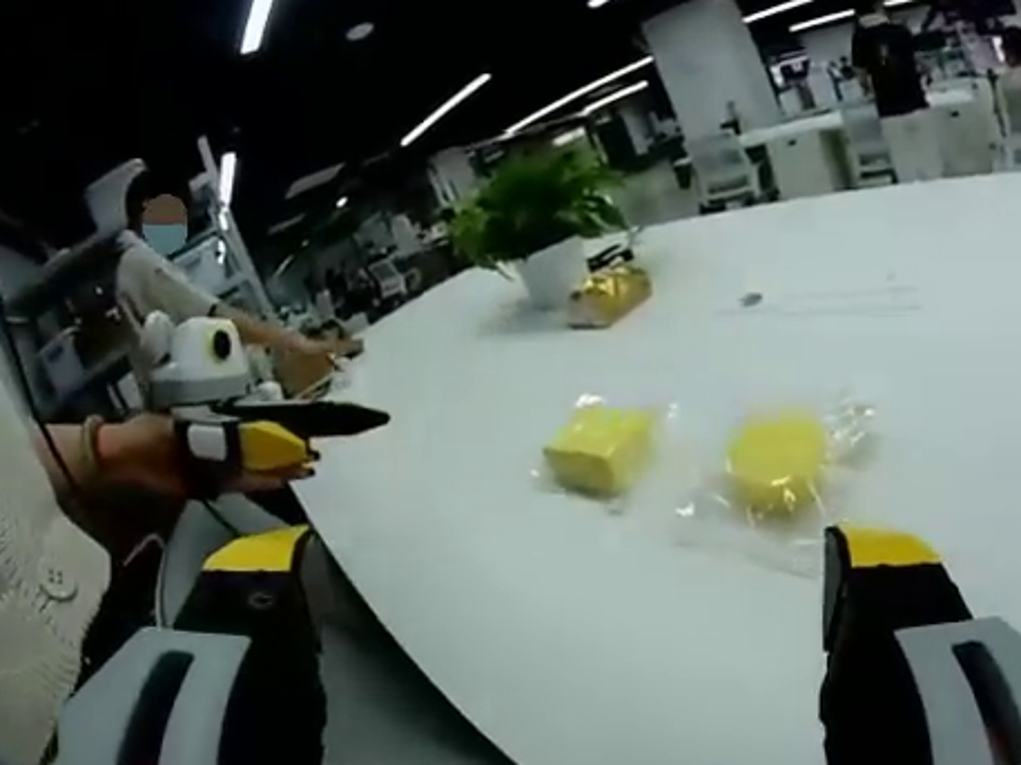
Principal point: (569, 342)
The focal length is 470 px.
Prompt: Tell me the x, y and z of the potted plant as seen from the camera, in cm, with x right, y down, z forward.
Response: (-7.0, -22.3, 88.4)

